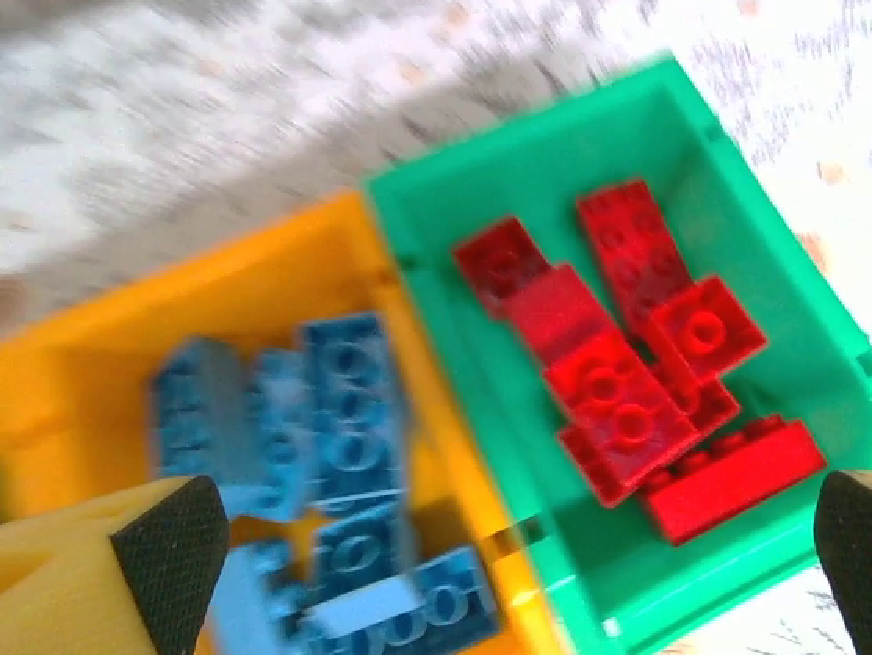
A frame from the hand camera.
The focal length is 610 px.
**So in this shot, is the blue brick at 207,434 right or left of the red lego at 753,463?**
left

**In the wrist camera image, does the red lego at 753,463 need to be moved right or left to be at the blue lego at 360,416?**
left

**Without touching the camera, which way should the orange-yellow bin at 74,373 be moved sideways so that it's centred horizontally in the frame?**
right

